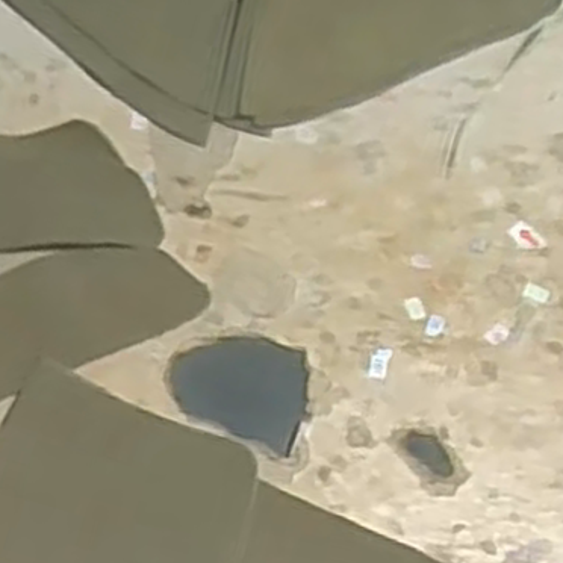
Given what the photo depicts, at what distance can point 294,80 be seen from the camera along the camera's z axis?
397mm

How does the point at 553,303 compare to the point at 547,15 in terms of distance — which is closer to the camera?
the point at 553,303

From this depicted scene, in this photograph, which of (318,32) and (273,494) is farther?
(318,32)

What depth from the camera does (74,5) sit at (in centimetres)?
40.2

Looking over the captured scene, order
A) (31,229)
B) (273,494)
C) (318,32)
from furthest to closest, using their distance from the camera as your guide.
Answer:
(318,32), (31,229), (273,494)

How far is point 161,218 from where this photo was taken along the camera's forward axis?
0.37m

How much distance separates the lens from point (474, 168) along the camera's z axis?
1.277ft

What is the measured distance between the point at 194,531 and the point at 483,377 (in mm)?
102

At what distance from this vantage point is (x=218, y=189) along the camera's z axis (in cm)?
37.5

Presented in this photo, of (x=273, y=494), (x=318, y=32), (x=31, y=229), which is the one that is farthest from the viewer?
(x=318, y=32)

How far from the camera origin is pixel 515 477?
344 mm

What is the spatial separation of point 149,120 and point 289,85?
5.0 cm

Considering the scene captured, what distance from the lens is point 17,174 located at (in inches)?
14.53

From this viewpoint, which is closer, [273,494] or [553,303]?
[273,494]

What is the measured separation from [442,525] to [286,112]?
0.483 feet

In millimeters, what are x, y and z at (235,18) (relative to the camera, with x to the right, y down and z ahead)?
(-17, -92, 403)

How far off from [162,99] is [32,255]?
0.238 feet

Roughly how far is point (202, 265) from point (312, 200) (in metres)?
0.04

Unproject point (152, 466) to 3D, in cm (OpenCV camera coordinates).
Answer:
(-3.8, 5.5, 33.3)

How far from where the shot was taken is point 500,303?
0.37 metres

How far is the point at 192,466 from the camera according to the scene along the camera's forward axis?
333 mm

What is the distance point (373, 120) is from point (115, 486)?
0.506 feet

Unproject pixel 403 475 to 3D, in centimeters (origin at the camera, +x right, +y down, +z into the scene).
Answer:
(3.6, 5.8, 34.0)
